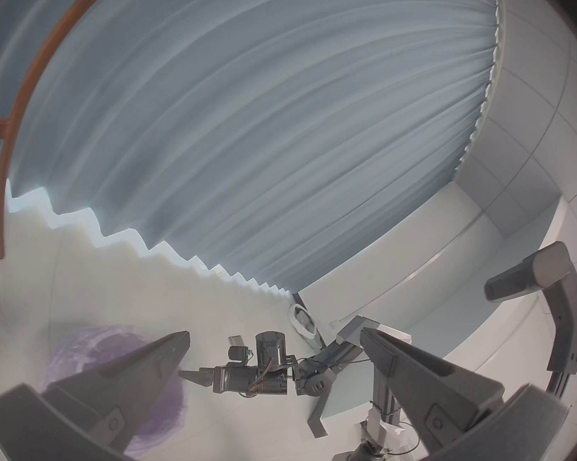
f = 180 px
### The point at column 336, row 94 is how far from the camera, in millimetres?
590 millimetres.

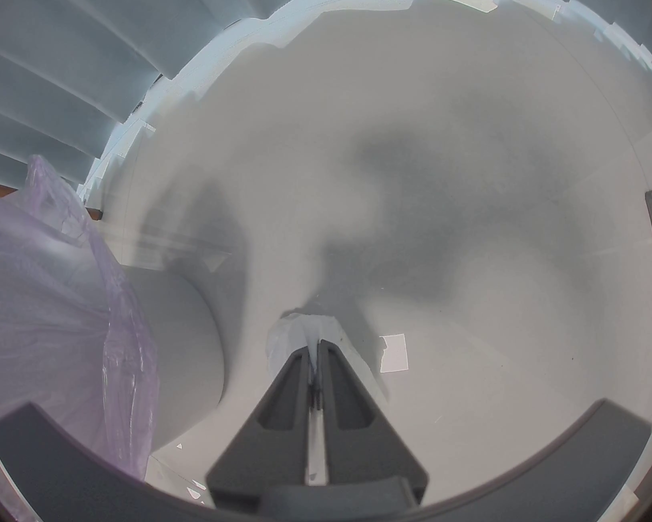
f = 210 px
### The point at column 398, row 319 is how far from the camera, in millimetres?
153 millimetres.

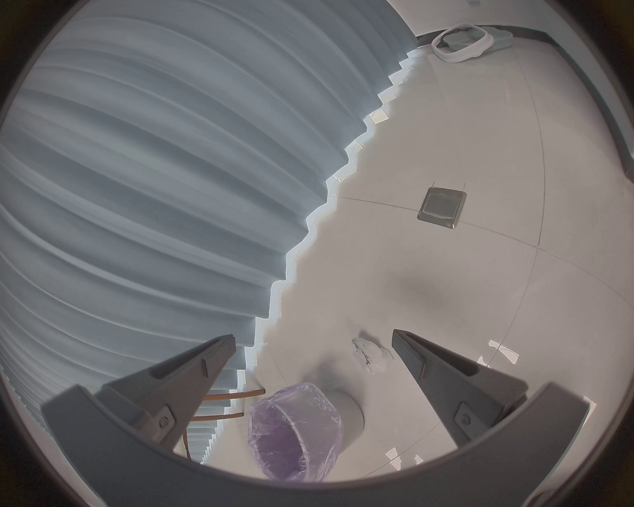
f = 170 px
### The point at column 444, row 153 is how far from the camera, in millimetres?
424 millimetres.

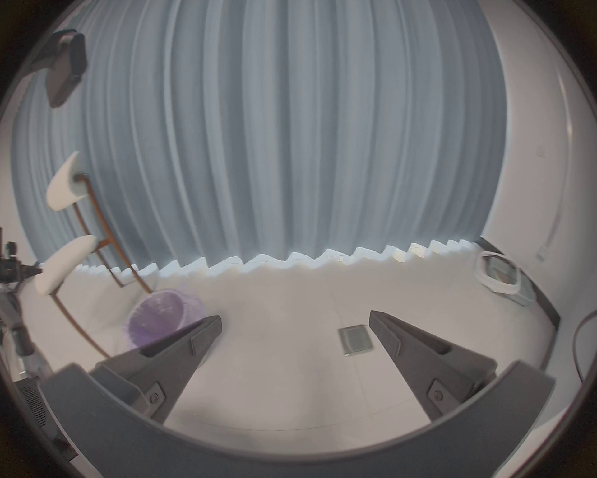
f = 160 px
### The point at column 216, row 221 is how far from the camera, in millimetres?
797 millimetres.

